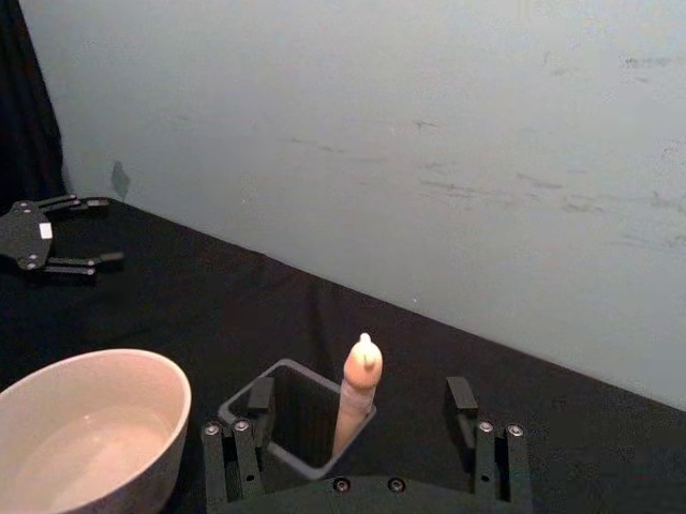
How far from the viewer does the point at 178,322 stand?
476 mm

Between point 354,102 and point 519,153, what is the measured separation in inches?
7.32

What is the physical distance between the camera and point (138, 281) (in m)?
0.56

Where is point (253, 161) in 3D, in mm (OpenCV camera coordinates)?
(-122, -135, 589)

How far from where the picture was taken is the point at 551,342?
43.7cm

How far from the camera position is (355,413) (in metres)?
0.20

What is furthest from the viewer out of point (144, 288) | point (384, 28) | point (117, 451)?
point (144, 288)

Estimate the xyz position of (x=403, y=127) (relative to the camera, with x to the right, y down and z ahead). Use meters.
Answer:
(0.066, -0.137, 0.446)

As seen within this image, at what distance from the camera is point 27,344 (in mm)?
434

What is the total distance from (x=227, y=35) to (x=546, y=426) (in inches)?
22.20

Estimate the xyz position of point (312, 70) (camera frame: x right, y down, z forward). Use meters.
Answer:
(-0.032, -0.215, 0.483)

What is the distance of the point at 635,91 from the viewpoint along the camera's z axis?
12.82 inches

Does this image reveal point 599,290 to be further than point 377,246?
No

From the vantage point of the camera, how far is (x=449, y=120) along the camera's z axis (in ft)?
1.36

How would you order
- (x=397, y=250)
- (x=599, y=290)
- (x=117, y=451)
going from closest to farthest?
(x=117, y=451) → (x=599, y=290) → (x=397, y=250)

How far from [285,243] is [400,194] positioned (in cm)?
20.4

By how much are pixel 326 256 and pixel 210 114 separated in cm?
26.5

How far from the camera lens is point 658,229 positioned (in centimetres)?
34.9

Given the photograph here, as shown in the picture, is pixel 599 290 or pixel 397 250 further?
pixel 397 250

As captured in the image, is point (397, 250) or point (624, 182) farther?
point (397, 250)

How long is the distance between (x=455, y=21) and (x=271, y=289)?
359mm

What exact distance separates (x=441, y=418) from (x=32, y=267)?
0.36 meters

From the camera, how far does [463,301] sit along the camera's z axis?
48.0cm
